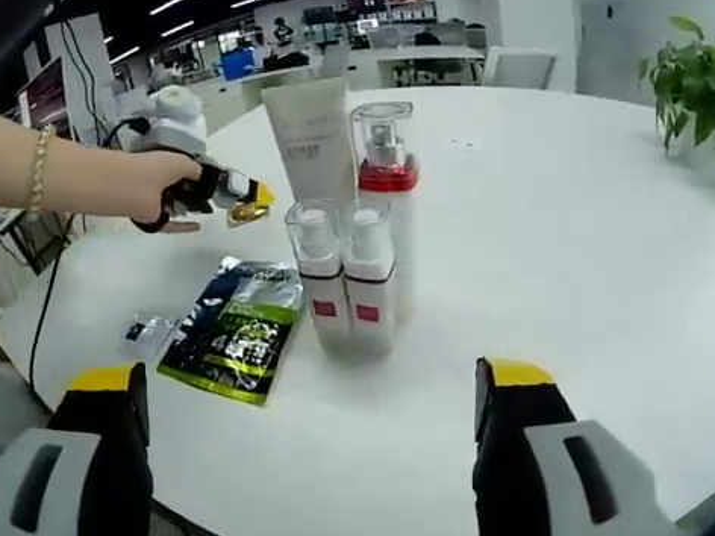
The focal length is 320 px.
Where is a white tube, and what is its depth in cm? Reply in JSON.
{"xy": [308, 147], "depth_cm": 21.5}
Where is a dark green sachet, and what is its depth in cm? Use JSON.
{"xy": [234, 329], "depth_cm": 27.5}
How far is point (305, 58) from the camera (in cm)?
242.3
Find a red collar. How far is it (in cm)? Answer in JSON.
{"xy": [390, 176], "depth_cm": 19.2}
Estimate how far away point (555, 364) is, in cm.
17.3
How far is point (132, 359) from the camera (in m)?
0.264
